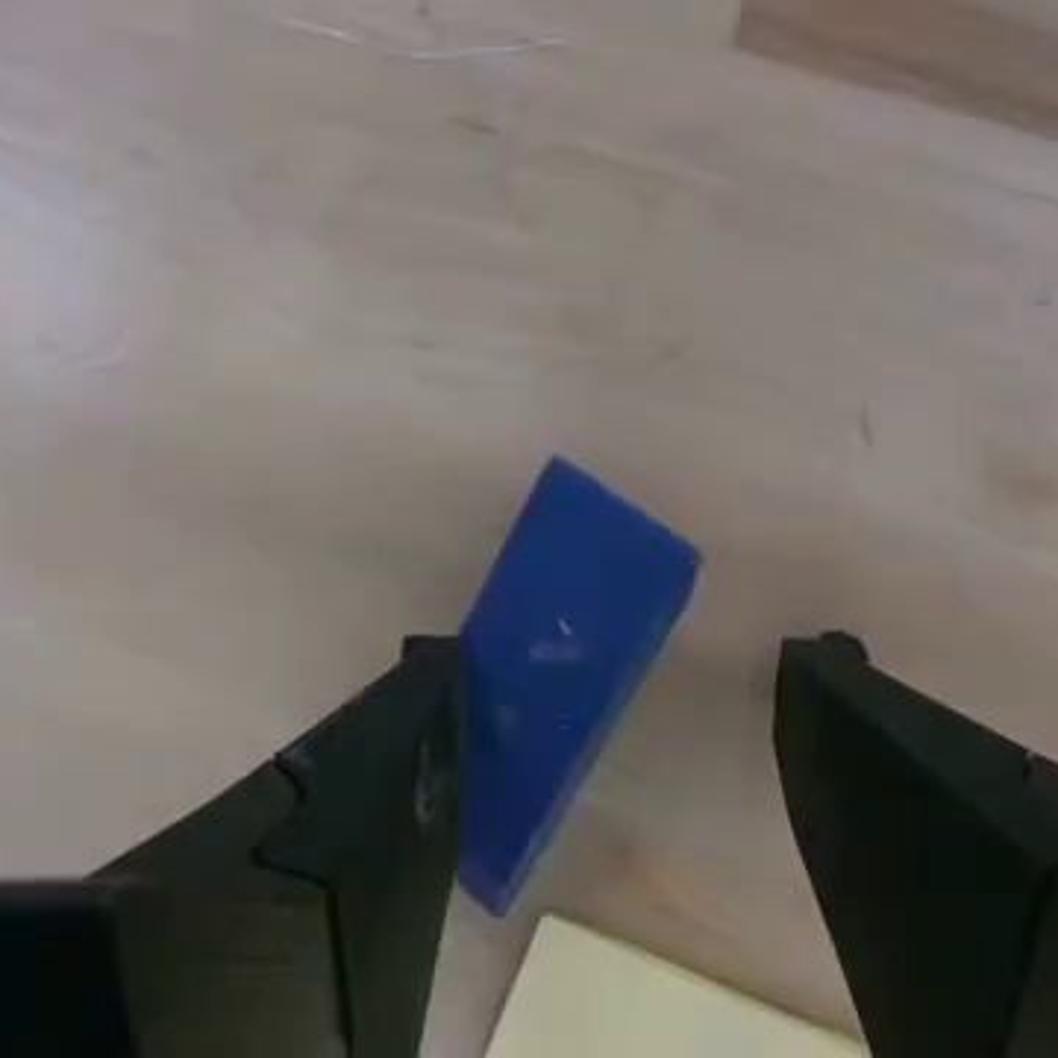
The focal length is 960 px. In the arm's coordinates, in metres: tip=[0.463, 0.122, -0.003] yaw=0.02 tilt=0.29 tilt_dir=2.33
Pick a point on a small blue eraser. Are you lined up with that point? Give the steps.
Small blue eraser: at (568, 662)
Going straight down, the gripper lands at: (640, 685)
Gap right in the picture ≈ -0.007 m
Gap up in the picture ≈ 0.004 m
Picture right, in the arm's axes = (cos(yaw), sin(yaw)) = (cos(0.02), sin(0.02)) = (1.000, 0.020)
Picture up, in the arm's axes = (-sin(yaw), cos(yaw)) = (-0.020, 1.000)
Move = gap right · picture right + gap up · picture up = -0.007 · (1.000, 0.020) + 0.004 · (-0.020, 1.000) = (-0.007, 0.004) m
Goal = tip + move = (0.463, 0.122) + (-0.007, 0.004) = (0.456, 0.126) m
Distance to move = √((-0.007)² + 0.004²) = 0.008 m
Lined up (within 0.02 m)? 0.008 < 0.02, so yes
